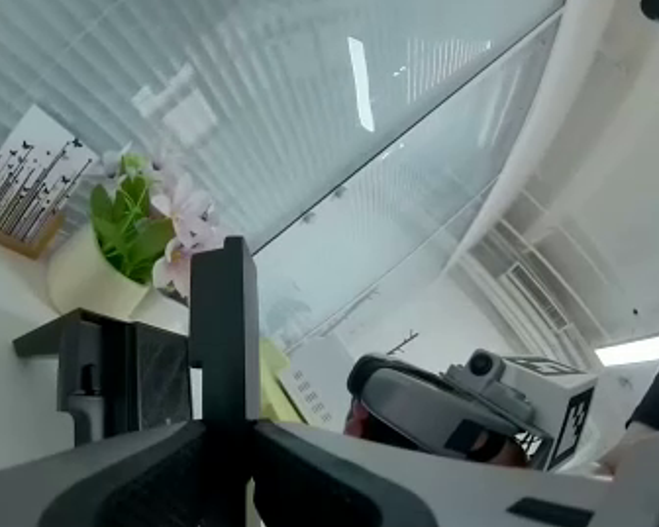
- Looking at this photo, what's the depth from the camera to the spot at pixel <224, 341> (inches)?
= 3.7
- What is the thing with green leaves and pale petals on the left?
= It is a potted plant with flowers.
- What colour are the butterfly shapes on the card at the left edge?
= The butterfly shapes are black.
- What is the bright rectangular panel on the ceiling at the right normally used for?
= Lighting the room
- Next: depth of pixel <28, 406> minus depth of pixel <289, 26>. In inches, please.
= -8.3
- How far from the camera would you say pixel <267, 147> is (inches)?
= 18.3
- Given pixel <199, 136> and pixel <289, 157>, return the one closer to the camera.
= pixel <199, 136>
